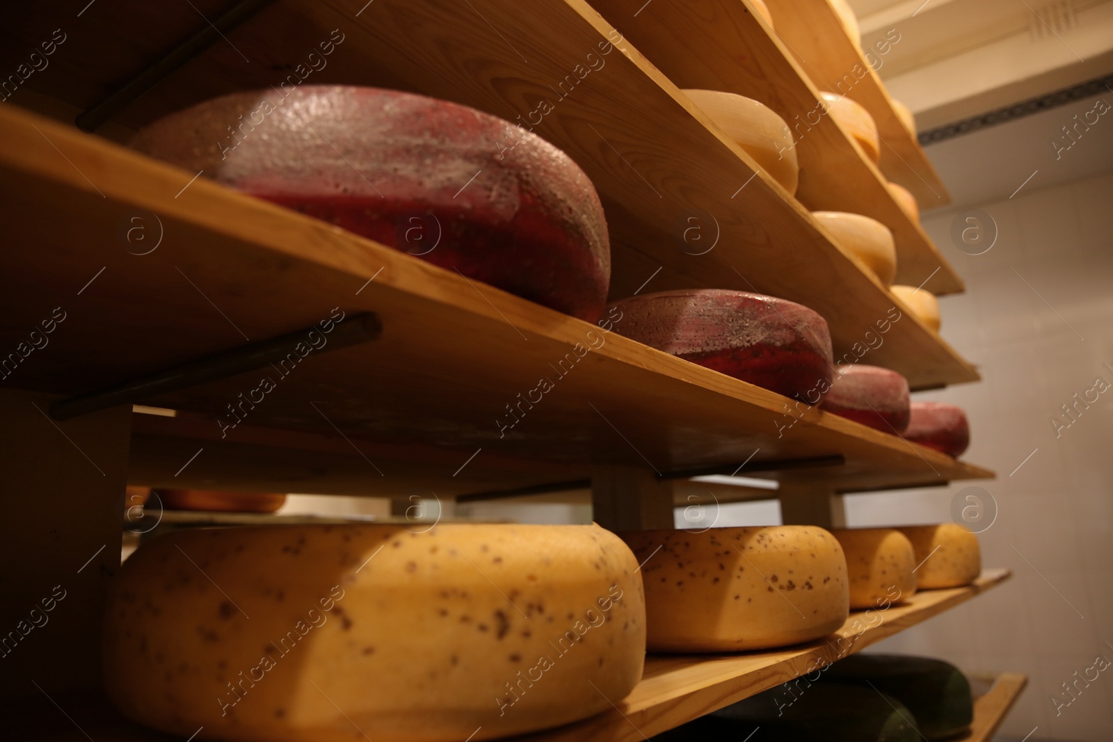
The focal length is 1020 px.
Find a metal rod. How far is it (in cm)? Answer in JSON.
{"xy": [220, 366], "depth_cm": 72.1}
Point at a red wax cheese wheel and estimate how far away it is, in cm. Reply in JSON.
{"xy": [410, 183], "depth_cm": 63.9}
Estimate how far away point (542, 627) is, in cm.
68.3
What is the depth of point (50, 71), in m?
0.806
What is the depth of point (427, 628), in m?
0.648
